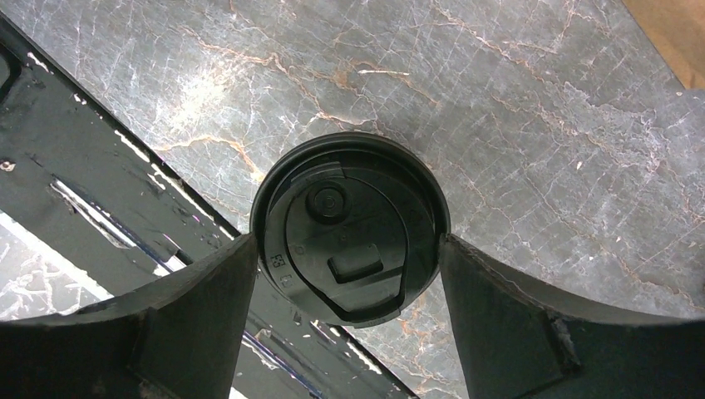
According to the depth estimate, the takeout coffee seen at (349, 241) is 14.6 centimeters from the camera.
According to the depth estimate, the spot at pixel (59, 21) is 23.1 centimeters from the camera.
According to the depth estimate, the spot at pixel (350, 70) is 23.8 centimeters from the camera.
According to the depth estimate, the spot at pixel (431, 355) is 31.8 centimeters from the camera.
